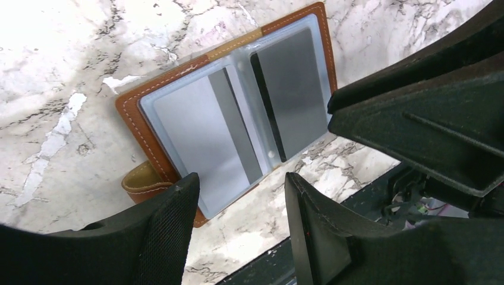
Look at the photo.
Determine how far the end effector tips are from the brown card holder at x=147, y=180. A rough figure will do. Reply in plain English. -> About 2 inches.
